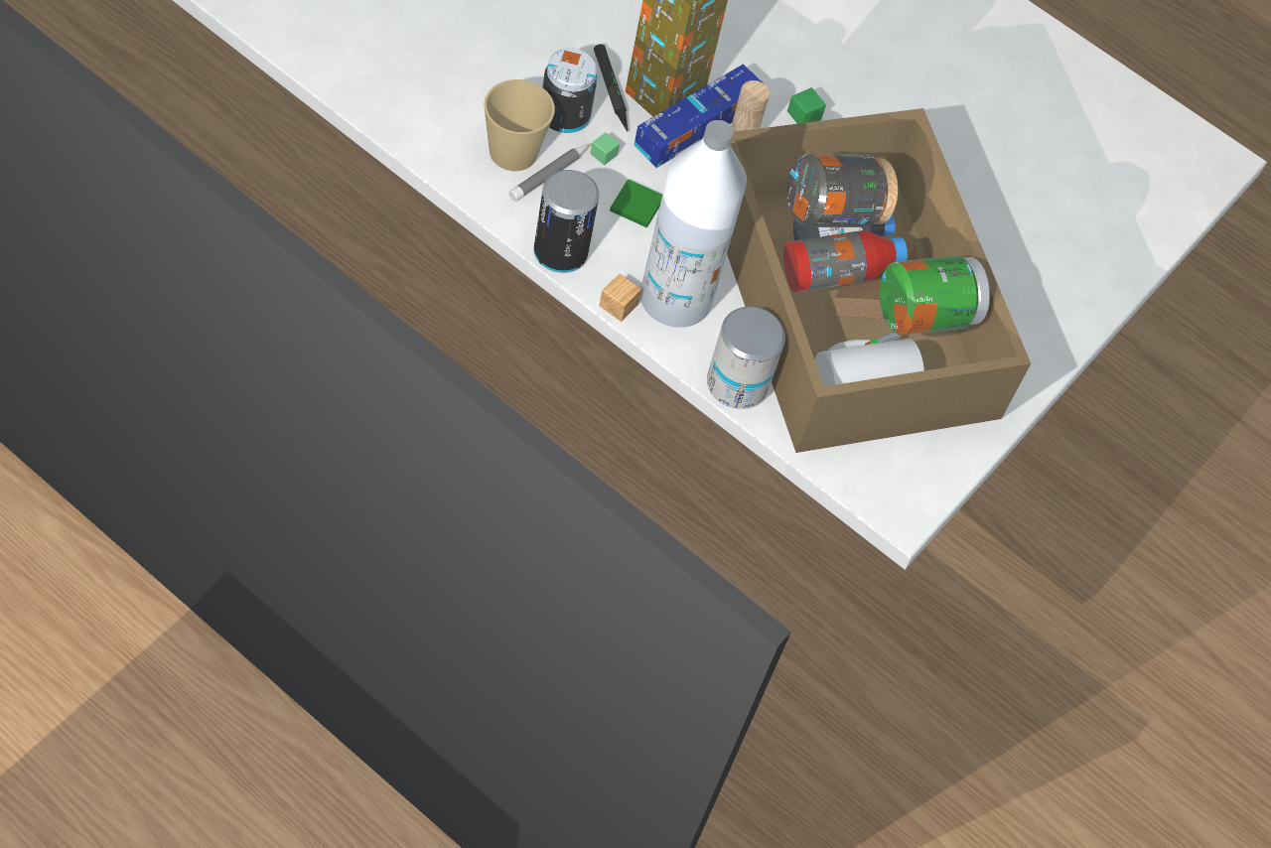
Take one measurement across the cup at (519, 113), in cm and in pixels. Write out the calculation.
True span ≈ 10.9 cm
Edge pixels: (519, 79), (519, 170)
Span in pixels = 170 − 79 = 91 px
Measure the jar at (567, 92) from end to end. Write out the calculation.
True span ≈ 10.4 cm
Edge pixels: (561, 131), (575, 49)
Span in pixels = √((575 − 561)² + (131 − 49)²) = 83 px
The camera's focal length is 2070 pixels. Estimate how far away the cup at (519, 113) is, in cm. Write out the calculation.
Distance from the camera = focal length × true span / span in pixels = 2070 × 10.9 / 91 = 247.9 cm
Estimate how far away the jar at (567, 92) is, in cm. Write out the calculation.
Distance from the camera = focal length × true span / span in pixels = 2070 × 10.4 / 83 = 259.4 cm
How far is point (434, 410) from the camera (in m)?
2.033
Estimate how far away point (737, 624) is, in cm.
189.5
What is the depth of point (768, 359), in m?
2.336
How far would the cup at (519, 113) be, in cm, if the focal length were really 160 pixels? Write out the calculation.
Distance from the camera = focal length × true span / span in pixels = 160 × 10.9 / 91 = 19.2 cm
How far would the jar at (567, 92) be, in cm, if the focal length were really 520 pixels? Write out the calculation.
Distance from the camera = focal length × true span / span in pixels = 520 × 10.4 / 83 = 65.2 cm
